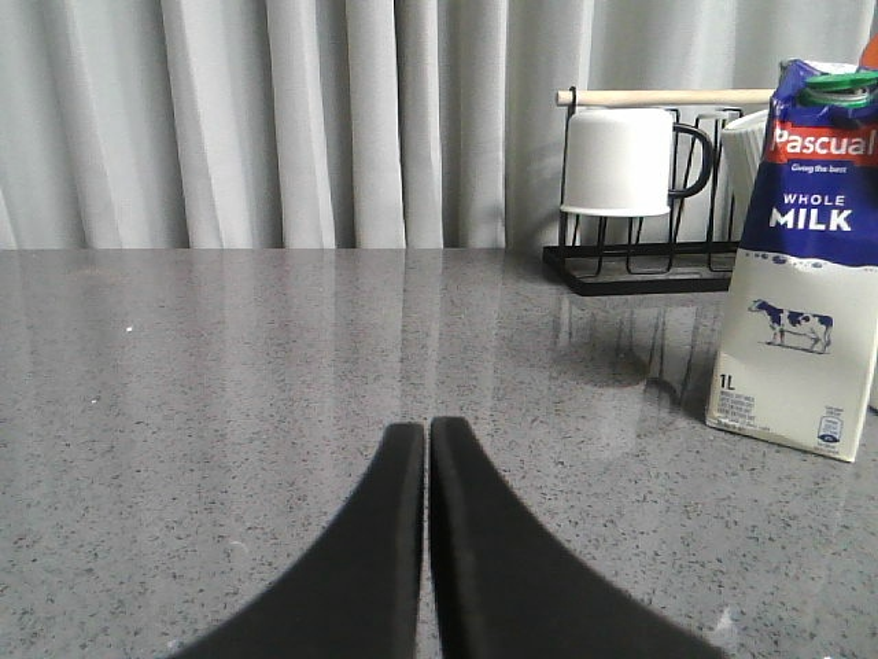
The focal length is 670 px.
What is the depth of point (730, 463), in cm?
36.1
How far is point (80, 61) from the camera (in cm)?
70.3
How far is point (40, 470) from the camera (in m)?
0.349
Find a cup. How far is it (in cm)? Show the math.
Position in the image: (620, 147)
Opposite edges: (565, 162), (711, 162)
Size in the image = 711 − 565 = 146 px
Actual size ≈ 13.2 cm
Distance = focal length × actual size ÷ size in the image = 670 × 13.2 ÷ 146 = 60.6 cm
